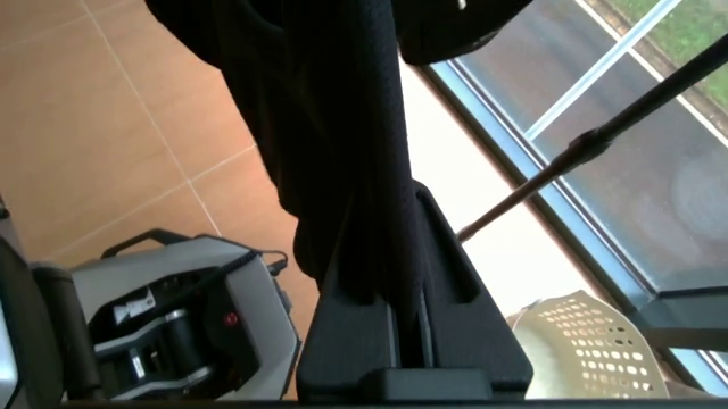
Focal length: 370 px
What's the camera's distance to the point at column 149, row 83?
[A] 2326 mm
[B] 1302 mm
[B]
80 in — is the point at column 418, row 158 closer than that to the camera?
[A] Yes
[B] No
[A]
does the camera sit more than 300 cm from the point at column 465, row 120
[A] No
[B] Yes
[A]
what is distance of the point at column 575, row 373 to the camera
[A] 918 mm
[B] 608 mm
[A]
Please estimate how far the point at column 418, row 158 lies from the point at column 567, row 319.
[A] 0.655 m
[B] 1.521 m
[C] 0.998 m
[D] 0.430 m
[A]
